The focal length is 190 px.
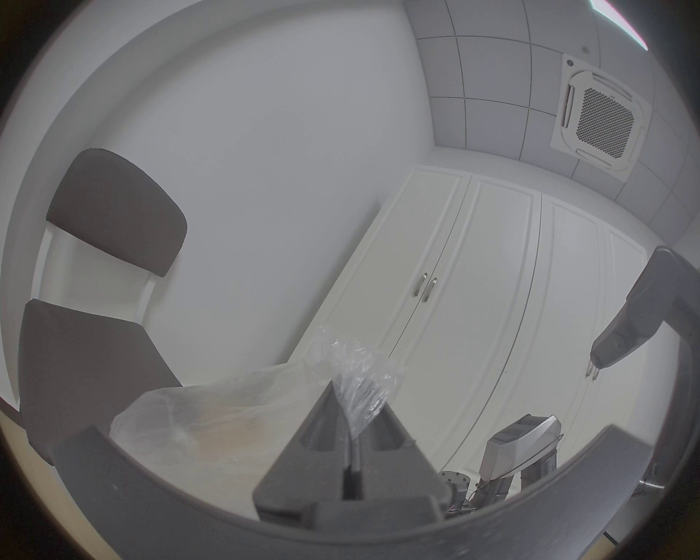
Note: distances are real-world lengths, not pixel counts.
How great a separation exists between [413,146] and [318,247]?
129.1 cm

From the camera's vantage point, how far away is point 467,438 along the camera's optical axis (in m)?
0.460

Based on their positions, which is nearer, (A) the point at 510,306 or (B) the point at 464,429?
(B) the point at 464,429

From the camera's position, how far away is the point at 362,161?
101.9 cm

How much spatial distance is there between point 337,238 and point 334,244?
4.3 cm

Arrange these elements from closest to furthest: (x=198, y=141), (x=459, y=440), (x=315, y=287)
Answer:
(x=198, y=141), (x=459, y=440), (x=315, y=287)

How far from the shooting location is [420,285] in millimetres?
744

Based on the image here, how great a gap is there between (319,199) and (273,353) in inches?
36.25

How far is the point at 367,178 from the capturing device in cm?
111.5

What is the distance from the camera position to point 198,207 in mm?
501

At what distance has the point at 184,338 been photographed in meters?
0.594

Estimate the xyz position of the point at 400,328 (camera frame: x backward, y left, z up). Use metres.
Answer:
(-0.715, -0.199, -0.189)

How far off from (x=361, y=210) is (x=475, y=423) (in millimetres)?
1250

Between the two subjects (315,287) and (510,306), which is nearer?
(510,306)

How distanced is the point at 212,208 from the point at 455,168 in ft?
6.506

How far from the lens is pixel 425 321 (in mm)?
688

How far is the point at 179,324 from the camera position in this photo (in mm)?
564

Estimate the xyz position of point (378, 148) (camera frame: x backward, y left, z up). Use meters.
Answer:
(-1.081, -0.186, 0.869)

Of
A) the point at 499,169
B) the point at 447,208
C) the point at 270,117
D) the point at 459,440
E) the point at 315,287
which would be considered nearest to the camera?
the point at 459,440

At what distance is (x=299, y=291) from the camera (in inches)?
41.15

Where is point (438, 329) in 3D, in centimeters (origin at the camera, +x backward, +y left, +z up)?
(-65.8, -33.4, -18.4)

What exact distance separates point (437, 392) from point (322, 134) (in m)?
1.181

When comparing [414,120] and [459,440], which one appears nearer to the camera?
[459,440]
